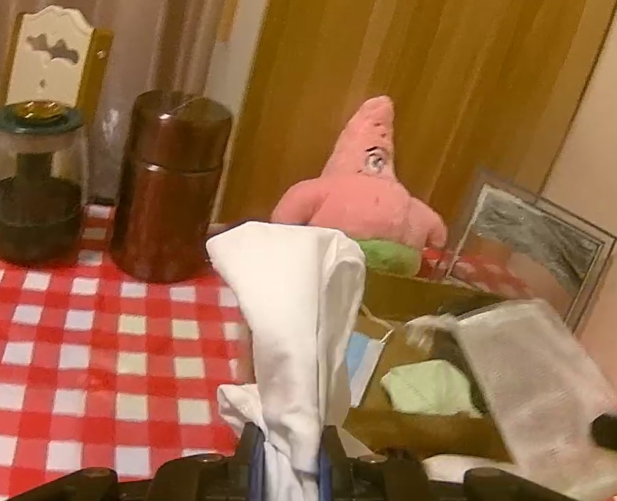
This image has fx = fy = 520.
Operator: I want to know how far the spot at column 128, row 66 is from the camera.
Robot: About 1360 millimetres from the camera.
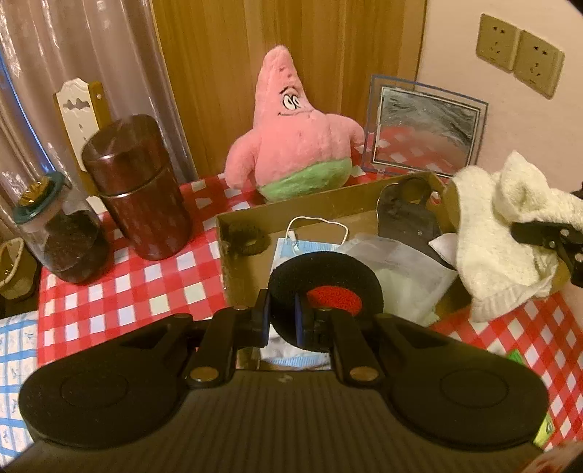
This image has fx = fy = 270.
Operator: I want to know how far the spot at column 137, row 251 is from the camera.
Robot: About 379 millimetres from the camera.
